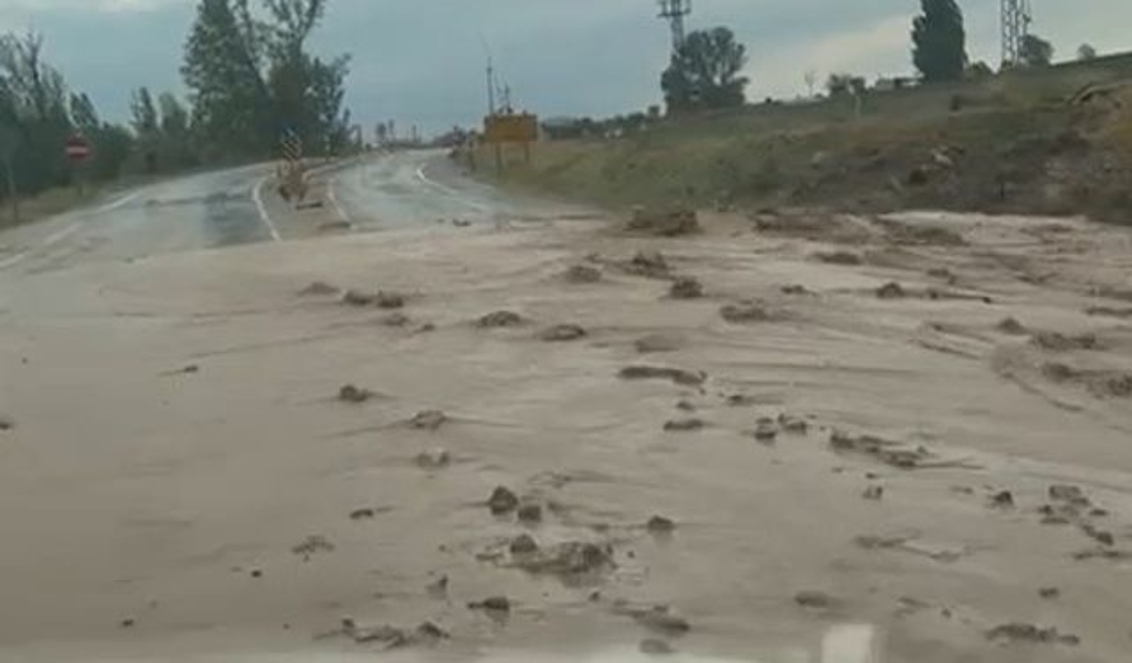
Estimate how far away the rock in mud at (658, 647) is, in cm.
687.9
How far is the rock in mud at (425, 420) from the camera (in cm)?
1173.4
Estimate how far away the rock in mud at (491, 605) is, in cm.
750.4
